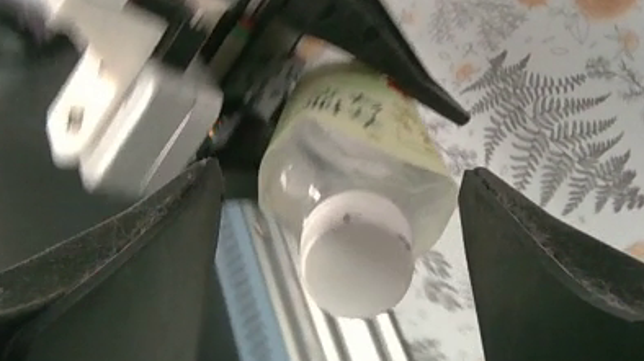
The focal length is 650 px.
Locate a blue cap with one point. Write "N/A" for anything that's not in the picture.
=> N/A
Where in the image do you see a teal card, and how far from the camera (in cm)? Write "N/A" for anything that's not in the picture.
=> N/A
